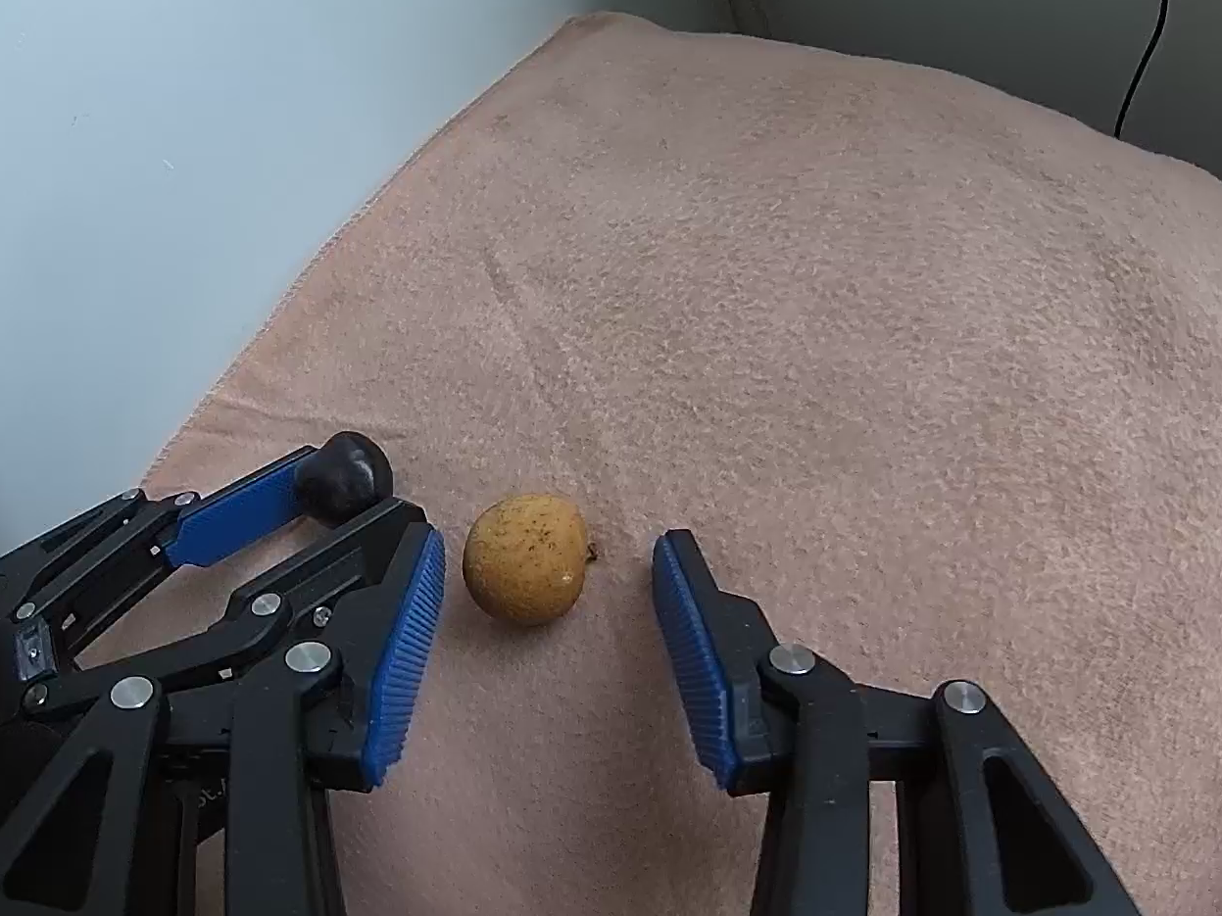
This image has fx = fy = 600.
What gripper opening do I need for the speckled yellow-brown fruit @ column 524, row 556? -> 0.025 m or so.
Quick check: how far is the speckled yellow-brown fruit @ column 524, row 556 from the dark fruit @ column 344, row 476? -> The distance is about 0.061 m.
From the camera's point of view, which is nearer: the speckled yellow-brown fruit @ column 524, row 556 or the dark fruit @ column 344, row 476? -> That would be the speckled yellow-brown fruit.
